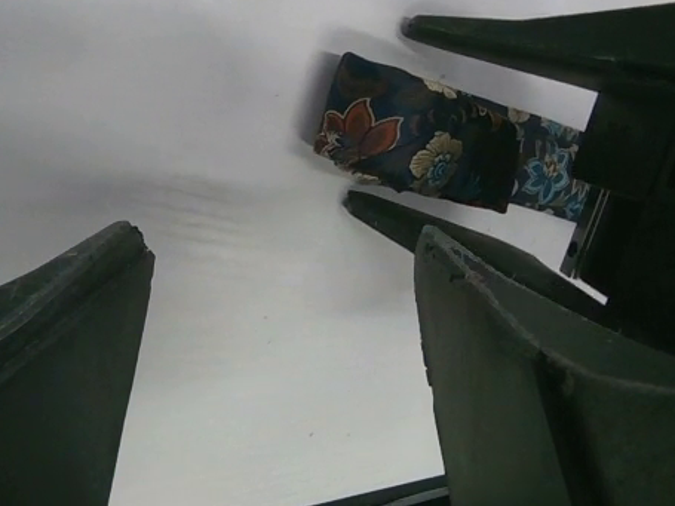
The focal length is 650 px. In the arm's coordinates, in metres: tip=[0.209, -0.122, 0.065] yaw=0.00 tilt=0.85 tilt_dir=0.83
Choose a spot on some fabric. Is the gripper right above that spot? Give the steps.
Fabric: at (423, 140)
Where the gripper would land: (168, 172)
Gap right in the picture ≈ 0.073 m
Gap up in the picture ≈ 0.006 m
Picture right, in the arm's axes = (cos(yaw), sin(yaw)) = (cos(0.00), sin(0.00)) = (1.000, 0.000)
Picture up, in the arm's axes = (-sin(yaw), cos(yaw)) = (0.000, 1.000)
Move = gap right × picture right + gap up × picture up = 0.073 × (1.000, 0.000) + 0.006 × (0.000, 1.000) = (0.073, 0.006) m
New position = tip + move = (0.209, -0.122) + (0.073, 0.006) = (0.282, -0.116) m
Distance to move = √(0.073² + 0.006²) = 0.073 m
Lined up (within 0.02 m)? 0.073 ≥ 0.02, so no
